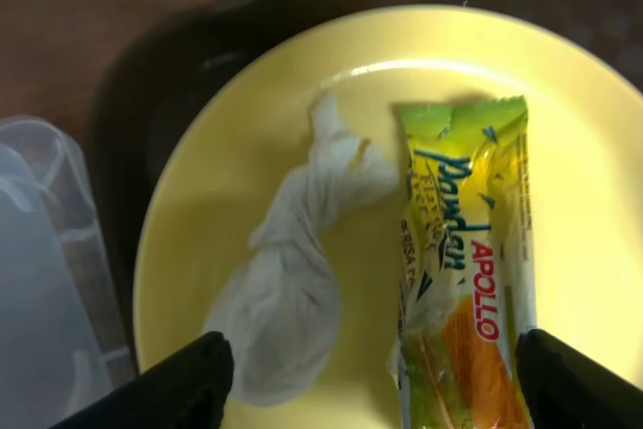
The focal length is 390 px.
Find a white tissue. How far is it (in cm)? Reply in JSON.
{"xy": [275, 314], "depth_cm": 11.7}
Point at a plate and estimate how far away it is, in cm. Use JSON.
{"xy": [637, 302], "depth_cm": 13.6}
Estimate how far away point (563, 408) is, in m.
0.077
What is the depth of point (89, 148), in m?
0.139
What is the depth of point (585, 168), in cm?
14.4
